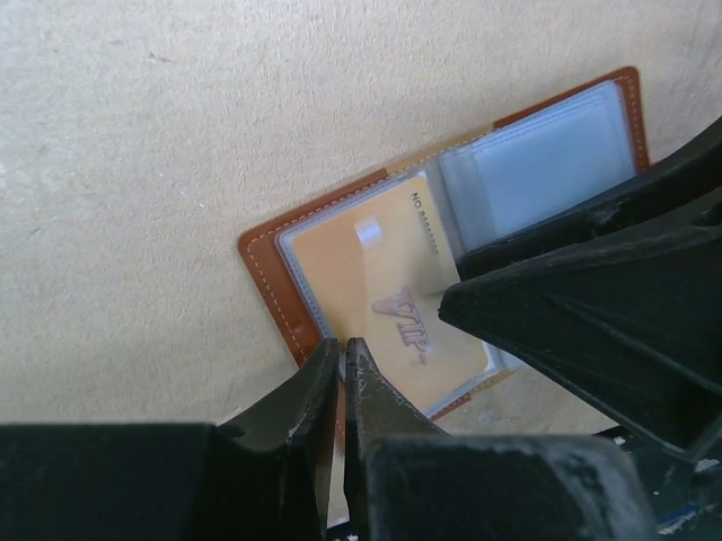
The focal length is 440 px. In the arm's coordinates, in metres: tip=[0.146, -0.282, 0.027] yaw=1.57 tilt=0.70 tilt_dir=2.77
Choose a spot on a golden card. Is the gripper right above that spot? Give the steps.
Golden card: at (384, 271)
Where the gripper would land: (334, 337)
Offset right in the picture ~ 0.018 m
Offset up in the picture ~ 0.023 m
Picture right, in the arm's axes = (cos(yaw), sin(yaw)) = (cos(1.57), sin(1.57)) = (0.001, 1.000)
Picture up, in the arm's axes = (-sin(yaw), cos(yaw)) = (-1.000, 0.001)
Move = offset right * picture right + offset up * picture up = 0.018 * (0.001, 1.000) + 0.023 * (-1.000, 0.001) = (-0.023, 0.018) m
Goal = tip + move = (0.146, -0.282) + (-0.023, 0.018) = (0.123, -0.264) m
Distance to move = sqrt((-0.023)**2 + 0.018**2) = 0.029 m
Lined up (within 0.02 m)? 0.029 >= 0.02, so no
